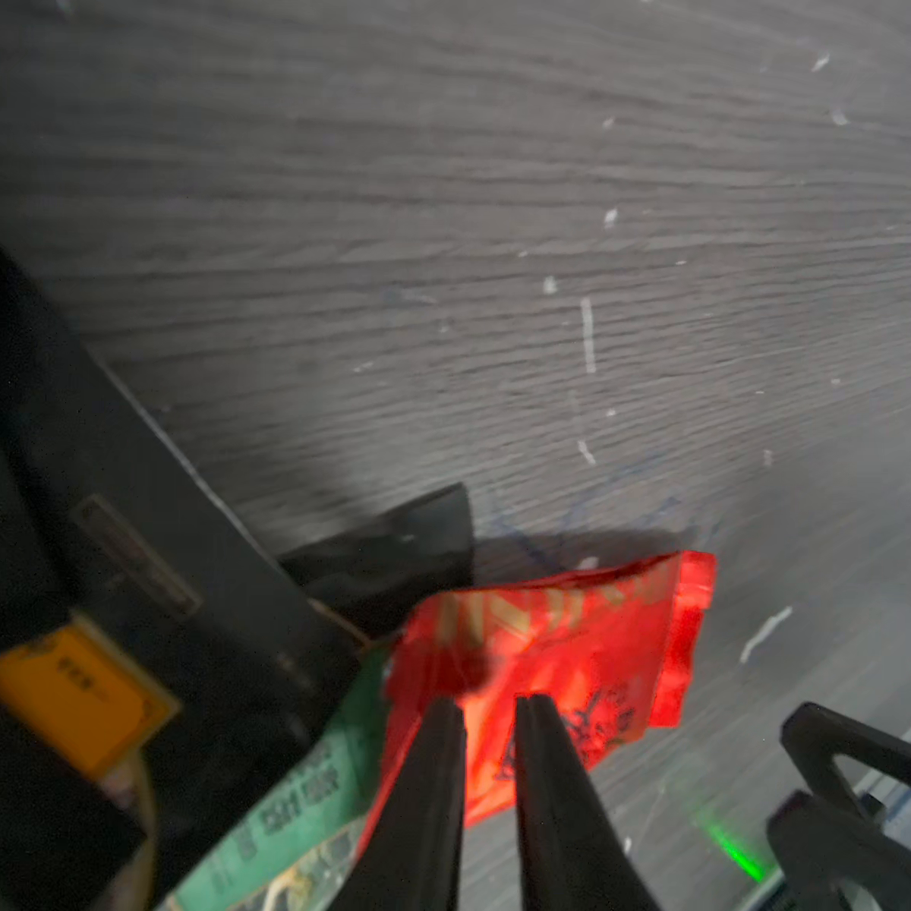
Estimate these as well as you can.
The puffier red sachet is at a depth of 11.5 centimeters.
In this image, the depth of the orange label is roughly 6.3 centimeters.
The actual length of the orange label is close to 1.9 centimeters.
